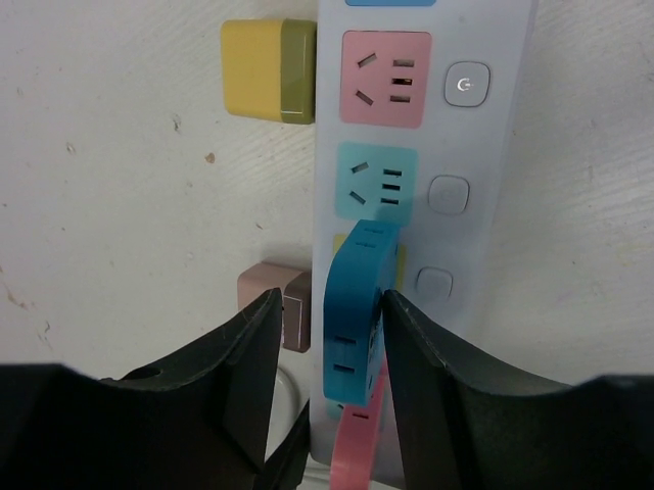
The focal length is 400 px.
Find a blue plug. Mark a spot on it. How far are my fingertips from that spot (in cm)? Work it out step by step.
Where the fingertips would meet: at (331, 299), depth ≈ 14.9 cm
Blue plug: at (364, 265), depth ≈ 14.0 cm
Ahead = object depth - fingertip depth = 14.0 - 14.9 = -0.9 cm
Right of the fingertips ≈ 1.2 cm
Down from the fingertips ≈ -1.3 cm
Total distance = √(ahead² + right² + down²) = √((-0.9)² + 1.2² + (-1.3)²) = 2.0 cm
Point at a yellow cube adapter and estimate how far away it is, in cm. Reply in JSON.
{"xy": [269, 55], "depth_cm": 16.6}
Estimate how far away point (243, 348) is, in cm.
9.0
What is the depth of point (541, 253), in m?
0.19
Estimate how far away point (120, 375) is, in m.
0.35
